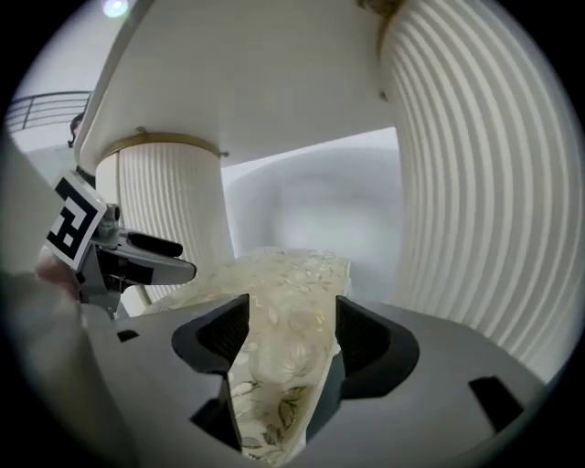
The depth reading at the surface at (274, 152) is 0.480 m.
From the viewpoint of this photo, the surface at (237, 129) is 0.277 m away.
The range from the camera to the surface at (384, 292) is 0.474 m.
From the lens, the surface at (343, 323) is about 0.081 m away.
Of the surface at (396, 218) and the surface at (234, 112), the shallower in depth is the surface at (234, 112).
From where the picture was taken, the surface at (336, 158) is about 0.465 m away.
